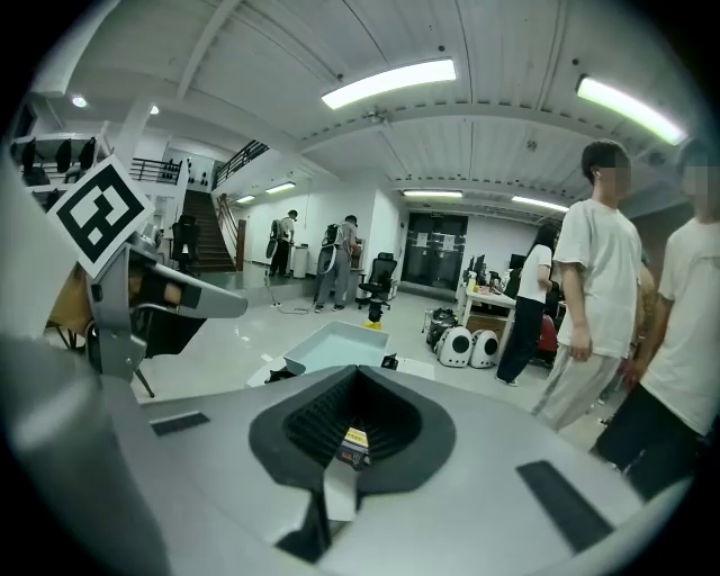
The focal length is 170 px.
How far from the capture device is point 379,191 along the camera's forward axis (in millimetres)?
3364

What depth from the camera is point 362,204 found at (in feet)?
11.007

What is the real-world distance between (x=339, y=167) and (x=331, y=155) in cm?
48.3

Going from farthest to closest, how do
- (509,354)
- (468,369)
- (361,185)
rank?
(361,185) > (468,369) > (509,354)

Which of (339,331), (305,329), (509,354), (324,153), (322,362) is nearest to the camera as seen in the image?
(322,362)

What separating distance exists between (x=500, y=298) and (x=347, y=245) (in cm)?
226.4

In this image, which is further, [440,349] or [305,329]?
[305,329]

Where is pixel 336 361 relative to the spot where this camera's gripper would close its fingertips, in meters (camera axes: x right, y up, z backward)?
(-0.043, -0.108, -0.229)

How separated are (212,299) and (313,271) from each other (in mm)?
4048

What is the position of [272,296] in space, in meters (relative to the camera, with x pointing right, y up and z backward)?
(-1.521, -0.204, -2.742)

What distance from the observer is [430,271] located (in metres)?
4.966

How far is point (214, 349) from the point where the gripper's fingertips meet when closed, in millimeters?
1994

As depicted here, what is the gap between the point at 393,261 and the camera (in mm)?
3323

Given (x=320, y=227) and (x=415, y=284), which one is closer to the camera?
(x=320, y=227)

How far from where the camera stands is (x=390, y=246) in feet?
14.318

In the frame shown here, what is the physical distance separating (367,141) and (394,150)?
1.627ft

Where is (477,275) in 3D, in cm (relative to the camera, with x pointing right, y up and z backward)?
(154.3, 12.7, -198.6)

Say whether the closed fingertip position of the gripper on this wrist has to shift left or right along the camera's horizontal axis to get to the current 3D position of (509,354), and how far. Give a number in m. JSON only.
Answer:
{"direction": "right", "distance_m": 1.491}

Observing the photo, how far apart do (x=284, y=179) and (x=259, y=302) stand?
11.838 ft

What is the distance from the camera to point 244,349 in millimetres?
1461

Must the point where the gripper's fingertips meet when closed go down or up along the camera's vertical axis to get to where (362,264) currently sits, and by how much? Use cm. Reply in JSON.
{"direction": "up", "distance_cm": 45.7}

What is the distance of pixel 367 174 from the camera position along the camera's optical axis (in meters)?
3.261

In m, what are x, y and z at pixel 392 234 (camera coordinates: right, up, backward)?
(0.816, 1.308, -4.285)

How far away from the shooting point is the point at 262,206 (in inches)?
193.55

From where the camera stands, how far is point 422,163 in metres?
2.709

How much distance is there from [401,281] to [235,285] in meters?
4.521

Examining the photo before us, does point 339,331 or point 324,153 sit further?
point 324,153
